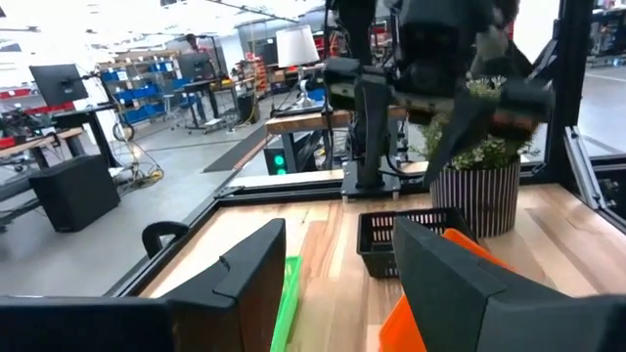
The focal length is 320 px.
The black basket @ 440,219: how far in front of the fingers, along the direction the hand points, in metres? approximately 0.352 m
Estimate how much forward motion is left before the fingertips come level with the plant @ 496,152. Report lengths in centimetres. approximately 32.9 cm
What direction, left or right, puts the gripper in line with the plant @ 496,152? right
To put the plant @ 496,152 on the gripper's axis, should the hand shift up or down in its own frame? down
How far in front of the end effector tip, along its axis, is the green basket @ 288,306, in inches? approximately 8.6 in
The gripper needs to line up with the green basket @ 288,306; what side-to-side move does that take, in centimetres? 4.5 cm to the left
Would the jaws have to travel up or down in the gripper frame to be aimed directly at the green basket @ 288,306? down
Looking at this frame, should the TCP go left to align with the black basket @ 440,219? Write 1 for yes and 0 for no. 0
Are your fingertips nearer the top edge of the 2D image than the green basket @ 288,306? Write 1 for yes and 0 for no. 1
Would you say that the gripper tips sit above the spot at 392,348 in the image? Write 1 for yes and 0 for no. 1
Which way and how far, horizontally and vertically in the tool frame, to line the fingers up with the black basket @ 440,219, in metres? 0.187 m to the right, then 0.176 m down
